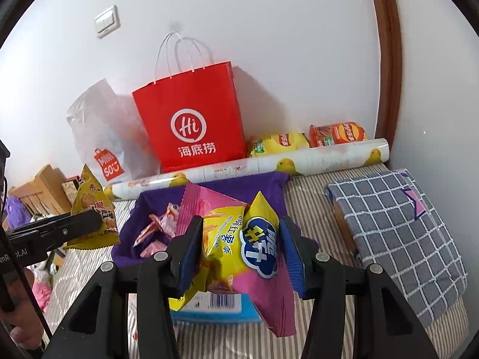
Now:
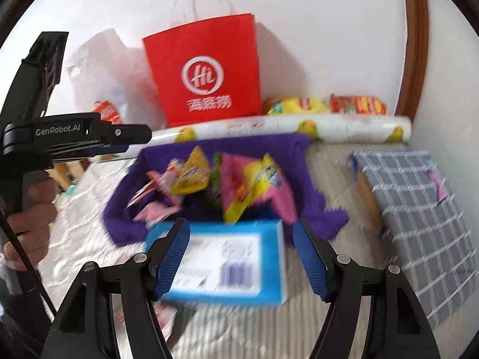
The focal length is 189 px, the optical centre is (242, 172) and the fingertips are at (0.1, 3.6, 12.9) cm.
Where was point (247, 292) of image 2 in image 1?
[232, 310]
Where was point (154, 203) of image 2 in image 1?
[155, 242]
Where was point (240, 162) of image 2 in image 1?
[227, 202]
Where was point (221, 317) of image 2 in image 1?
[215, 333]
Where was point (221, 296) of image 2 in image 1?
[212, 315]
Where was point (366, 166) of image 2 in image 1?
[340, 196]
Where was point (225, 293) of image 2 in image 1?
[215, 312]
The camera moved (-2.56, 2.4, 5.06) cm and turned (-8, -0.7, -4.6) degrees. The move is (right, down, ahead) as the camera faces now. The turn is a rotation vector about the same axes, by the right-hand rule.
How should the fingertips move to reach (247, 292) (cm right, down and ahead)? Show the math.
In image 1: (232, 310)
Lens distortion: too large to triangulate
Depth by eye ≈ 14.7 cm
Right of the camera ≈ 0.5 cm
Down from the camera ≈ 10.9 cm
Offset = (right, down, depth) − fingertips = (0.5, 10.9, 14.7) − (0.1, 3.6, 12.9) = (0.4, 7.3, 1.8) cm
If I closed now, would that point be between the fingertips? no
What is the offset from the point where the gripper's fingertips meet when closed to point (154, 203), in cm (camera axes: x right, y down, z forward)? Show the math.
In image 1: (155, 242)
Lens distortion: too large to triangulate
Depth by eye ≈ 26.4 cm
Right of the camera ≈ -13.5 cm
Down from the camera ≈ 4.8 cm
Offset = (right, down, depth) − fingertips = (-13.5, 4.8, 26.4) − (0.1, 3.6, 12.9) = (-13.6, 1.2, 13.5) cm
If I closed now, would that point be between the fingertips? no
